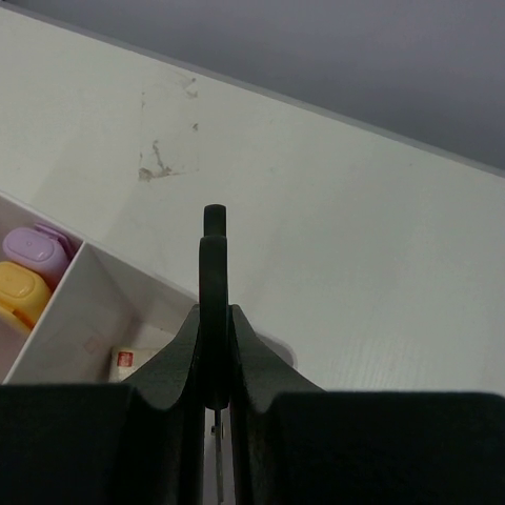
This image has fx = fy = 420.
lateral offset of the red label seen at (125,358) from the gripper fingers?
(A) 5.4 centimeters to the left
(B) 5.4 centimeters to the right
(A) 5.4 centimeters to the left

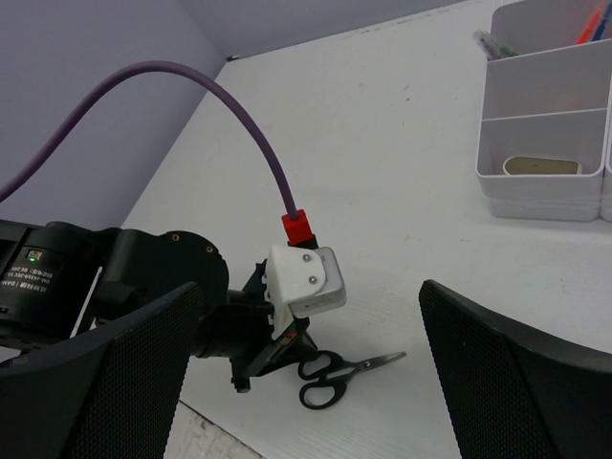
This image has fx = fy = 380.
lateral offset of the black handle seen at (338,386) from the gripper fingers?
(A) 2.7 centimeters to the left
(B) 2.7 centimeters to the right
(B) 2.7 centimeters to the right

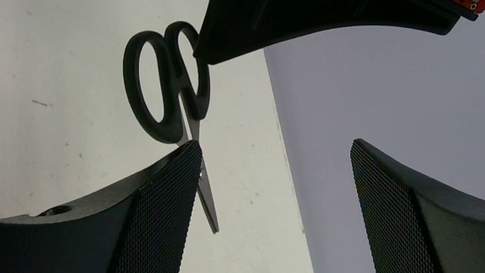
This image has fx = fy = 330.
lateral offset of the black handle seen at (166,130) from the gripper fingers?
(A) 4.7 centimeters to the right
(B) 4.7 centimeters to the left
(B) 4.7 centimeters to the left

